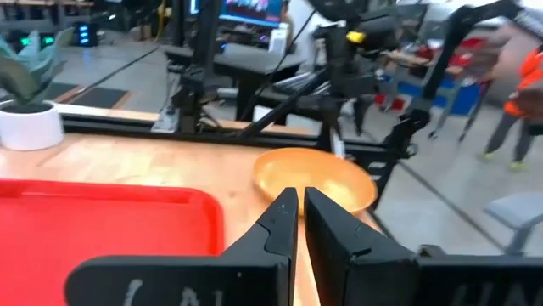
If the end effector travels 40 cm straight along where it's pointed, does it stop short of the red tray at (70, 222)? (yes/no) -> no
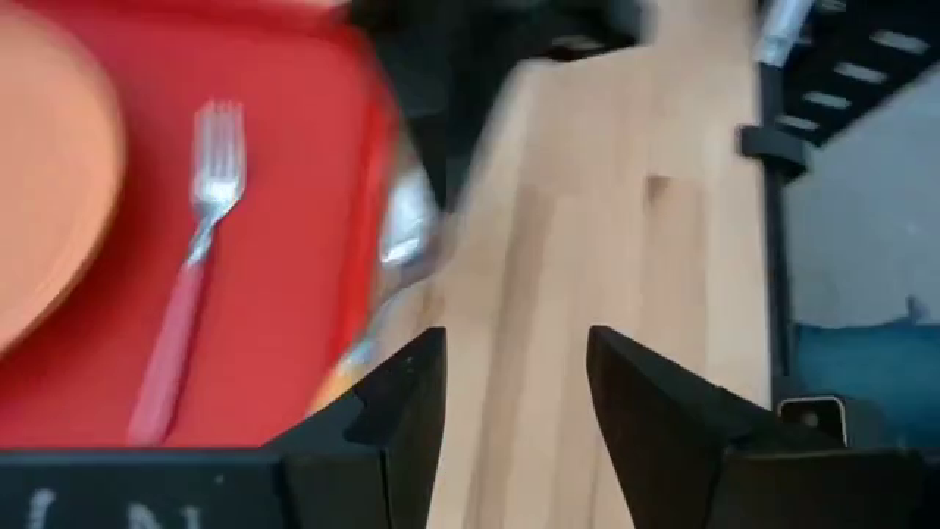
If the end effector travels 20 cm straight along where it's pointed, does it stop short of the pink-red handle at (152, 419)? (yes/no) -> no
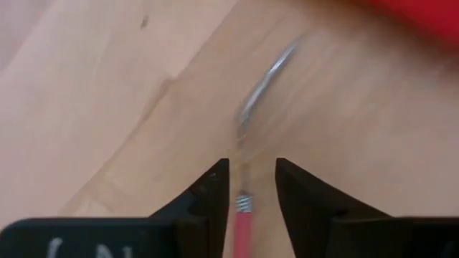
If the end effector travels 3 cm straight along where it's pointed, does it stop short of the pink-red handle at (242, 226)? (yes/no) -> no
